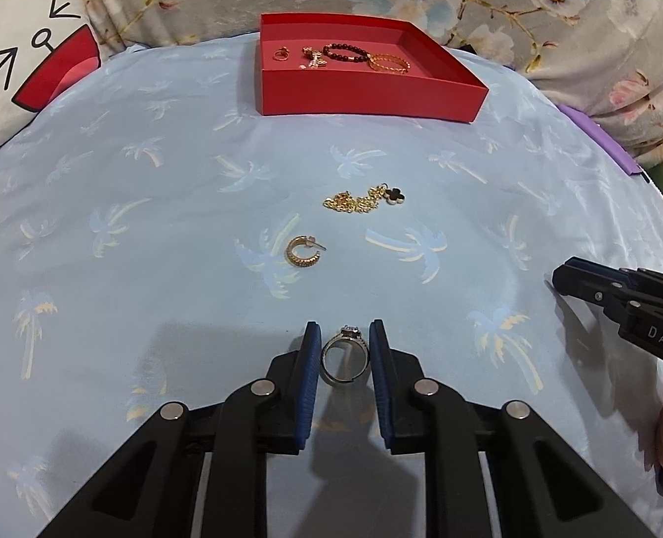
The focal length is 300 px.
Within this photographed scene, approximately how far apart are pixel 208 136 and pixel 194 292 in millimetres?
152

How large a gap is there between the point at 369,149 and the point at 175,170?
152 millimetres

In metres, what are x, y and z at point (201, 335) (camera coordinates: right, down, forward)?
(-0.058, 0.030, 0.125)

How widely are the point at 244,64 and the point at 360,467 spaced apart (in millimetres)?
436

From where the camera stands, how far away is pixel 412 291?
0.502ft

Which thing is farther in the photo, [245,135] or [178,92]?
[178,92]

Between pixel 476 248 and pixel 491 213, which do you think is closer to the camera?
pixel 476 248

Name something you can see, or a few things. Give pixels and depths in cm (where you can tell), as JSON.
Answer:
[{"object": "stone", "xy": [345, 359], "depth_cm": 12.8}, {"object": "red tray", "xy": [368, 96], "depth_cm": 25.4}, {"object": "gold bangle", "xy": [389, 64]}, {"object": "cat-face pillow", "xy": [13, 79]}, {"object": "black bead bracelet", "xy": [342, 53]}, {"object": "black clover", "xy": [366, 200], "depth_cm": 19.1}]

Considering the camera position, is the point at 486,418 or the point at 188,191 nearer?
the point at 486,418

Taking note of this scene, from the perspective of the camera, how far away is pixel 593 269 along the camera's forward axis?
5.33 inches

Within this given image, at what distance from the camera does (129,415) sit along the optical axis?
9.7 cm

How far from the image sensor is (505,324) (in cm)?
14.6

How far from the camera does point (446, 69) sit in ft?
1.036

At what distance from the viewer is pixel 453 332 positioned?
141mm

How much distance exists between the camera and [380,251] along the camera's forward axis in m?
0.167

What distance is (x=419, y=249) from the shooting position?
0.172m

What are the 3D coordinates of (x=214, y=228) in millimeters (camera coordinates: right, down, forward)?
(-67, -22, 162)

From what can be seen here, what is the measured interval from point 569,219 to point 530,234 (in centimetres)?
7.6
